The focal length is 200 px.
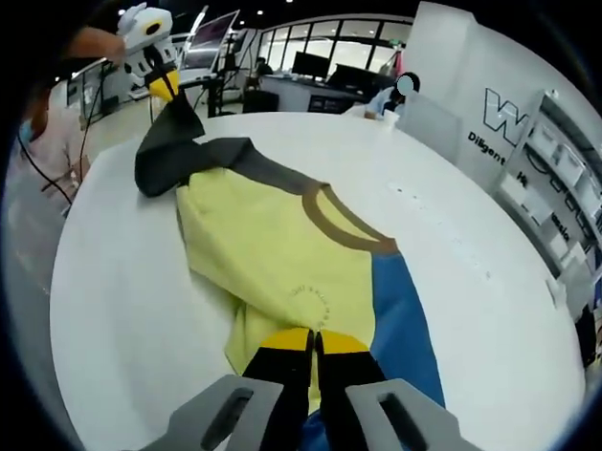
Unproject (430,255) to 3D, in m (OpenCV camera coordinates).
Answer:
(0.173, 0.039, 0.231)

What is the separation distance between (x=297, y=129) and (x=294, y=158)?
177 millimetres

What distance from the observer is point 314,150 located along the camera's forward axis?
1.281ft

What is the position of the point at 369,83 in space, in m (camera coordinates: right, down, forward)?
(0.804, -1.739, 1.909)

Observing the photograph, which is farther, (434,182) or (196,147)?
(434,182)

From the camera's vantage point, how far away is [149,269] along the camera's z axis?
0.501 feet

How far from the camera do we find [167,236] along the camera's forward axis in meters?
0.184

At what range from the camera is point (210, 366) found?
0.360ft

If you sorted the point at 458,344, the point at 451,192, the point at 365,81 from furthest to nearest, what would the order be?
the point at 365,81, the point at 451,192, the point at 458,344

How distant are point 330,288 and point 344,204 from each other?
0.433ft

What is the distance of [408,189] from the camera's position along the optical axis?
353mm

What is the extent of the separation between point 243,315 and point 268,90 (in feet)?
8.932

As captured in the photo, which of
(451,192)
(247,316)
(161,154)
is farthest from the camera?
(451,192)

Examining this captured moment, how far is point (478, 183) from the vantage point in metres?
1.598

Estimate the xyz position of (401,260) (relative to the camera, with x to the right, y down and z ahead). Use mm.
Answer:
(114, 39, 209)

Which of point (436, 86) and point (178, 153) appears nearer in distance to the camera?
point (178, 153)

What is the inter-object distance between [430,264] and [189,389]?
28.6cm

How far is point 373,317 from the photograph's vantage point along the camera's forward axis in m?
0.154

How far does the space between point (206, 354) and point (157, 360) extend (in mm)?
44

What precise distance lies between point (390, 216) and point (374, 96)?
2.320 metres

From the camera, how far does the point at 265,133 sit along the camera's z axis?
1.396ft

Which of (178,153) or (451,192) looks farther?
(451,192)

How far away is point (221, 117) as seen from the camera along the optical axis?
19.52 inches
